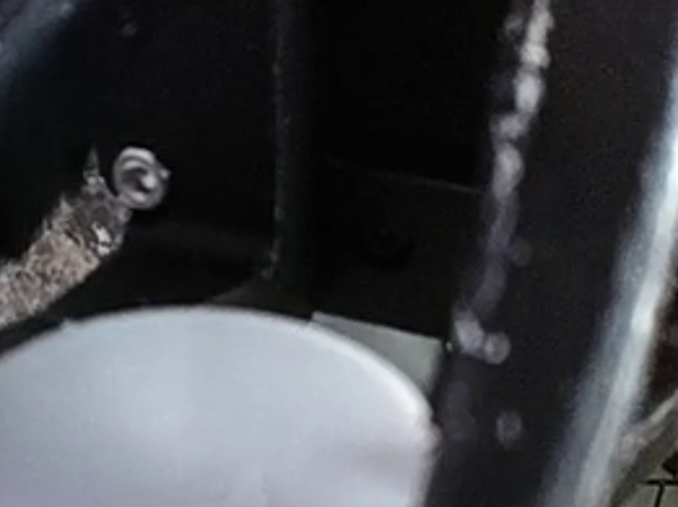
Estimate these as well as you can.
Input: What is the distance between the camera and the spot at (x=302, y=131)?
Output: 87 millimeters
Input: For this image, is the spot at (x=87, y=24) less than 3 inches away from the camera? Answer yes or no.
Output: Yes
